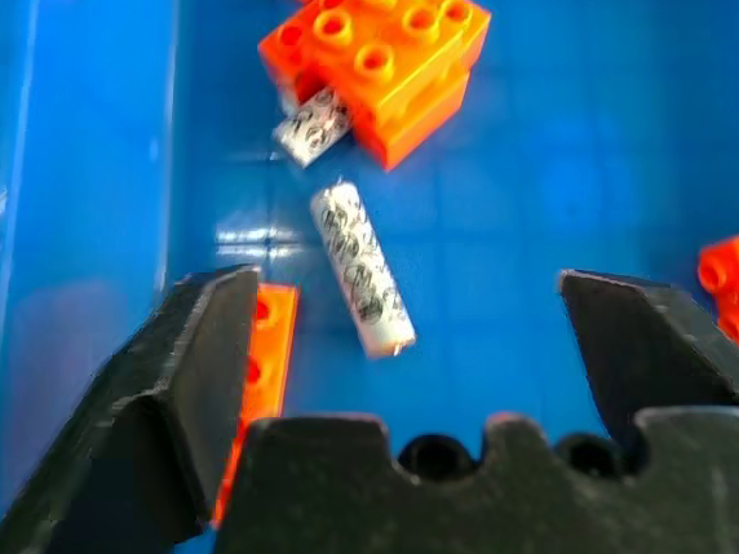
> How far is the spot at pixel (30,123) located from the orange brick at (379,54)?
0.084 m
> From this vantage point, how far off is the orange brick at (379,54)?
0.136 m
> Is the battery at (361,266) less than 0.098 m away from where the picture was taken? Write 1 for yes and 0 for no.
0
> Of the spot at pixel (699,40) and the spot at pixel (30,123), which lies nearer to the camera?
The spot at pixel (30,123)
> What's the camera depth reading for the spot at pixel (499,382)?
0.154 m
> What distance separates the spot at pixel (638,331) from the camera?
0.076 m
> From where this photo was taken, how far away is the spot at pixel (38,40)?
0.104 m
